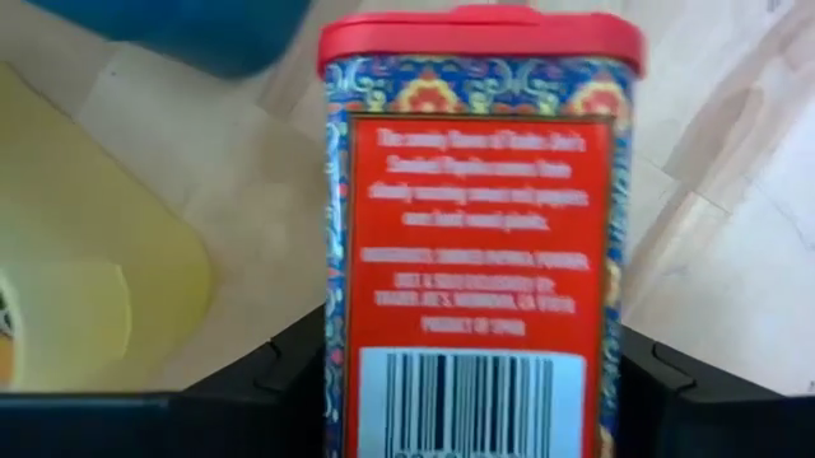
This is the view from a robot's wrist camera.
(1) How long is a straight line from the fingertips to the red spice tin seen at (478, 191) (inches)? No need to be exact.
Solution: about 2 in
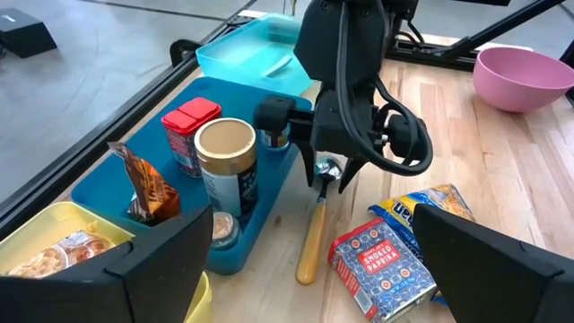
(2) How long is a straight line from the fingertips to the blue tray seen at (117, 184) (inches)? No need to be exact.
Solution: about 12 in
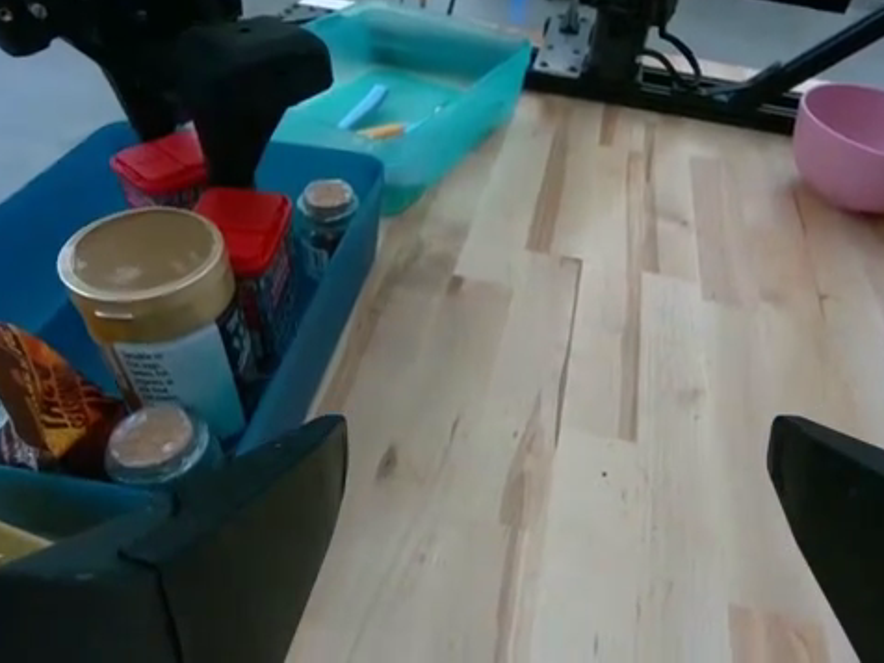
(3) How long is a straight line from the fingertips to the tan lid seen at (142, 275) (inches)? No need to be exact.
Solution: about 8 in
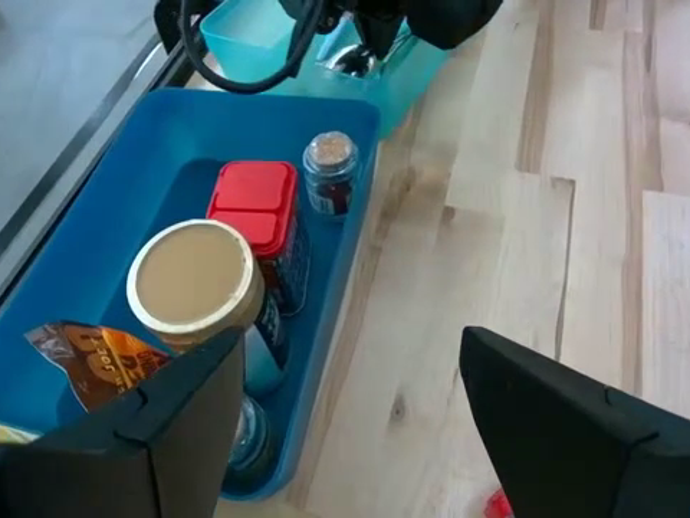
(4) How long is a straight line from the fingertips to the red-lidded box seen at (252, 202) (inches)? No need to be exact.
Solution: about 7 in
